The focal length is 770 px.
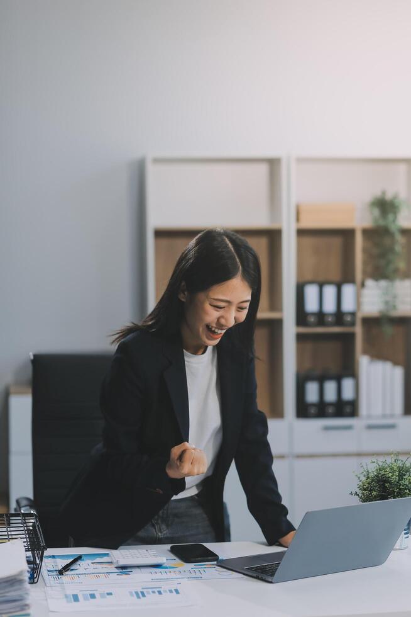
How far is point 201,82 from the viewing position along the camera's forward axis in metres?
4.38

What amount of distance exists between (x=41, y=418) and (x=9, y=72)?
2.37 m

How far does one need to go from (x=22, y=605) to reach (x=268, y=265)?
3.09m

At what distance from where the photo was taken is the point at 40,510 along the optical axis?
2.57 m

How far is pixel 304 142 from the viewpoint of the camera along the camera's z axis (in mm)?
4465

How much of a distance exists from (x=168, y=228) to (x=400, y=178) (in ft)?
4.73

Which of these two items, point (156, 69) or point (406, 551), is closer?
point (406, 551)

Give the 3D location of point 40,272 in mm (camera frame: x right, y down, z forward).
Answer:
(-923, -202, 4281)

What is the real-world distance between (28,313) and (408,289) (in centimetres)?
213

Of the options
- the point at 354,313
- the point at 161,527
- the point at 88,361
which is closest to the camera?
the point at 161,527

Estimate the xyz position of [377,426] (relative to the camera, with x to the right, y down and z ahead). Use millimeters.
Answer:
(934, 640, 4160)

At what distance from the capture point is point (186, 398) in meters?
2.04

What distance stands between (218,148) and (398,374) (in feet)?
5.33

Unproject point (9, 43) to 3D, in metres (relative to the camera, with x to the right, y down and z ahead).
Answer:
(-1.08, -1.46, 4.21)

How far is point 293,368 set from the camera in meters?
4.13

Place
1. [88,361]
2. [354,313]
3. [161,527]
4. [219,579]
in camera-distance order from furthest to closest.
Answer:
[354,313], [88,361], [161,527], [219,579]

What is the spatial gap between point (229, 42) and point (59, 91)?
1.01 metres

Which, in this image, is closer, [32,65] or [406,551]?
[406,551]

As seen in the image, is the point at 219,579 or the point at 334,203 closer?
the point at 219,579

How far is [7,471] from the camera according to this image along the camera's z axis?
424 centimetres

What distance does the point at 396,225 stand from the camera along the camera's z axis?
421 cm

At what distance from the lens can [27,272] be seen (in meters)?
4.27

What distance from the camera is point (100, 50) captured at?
4297mm
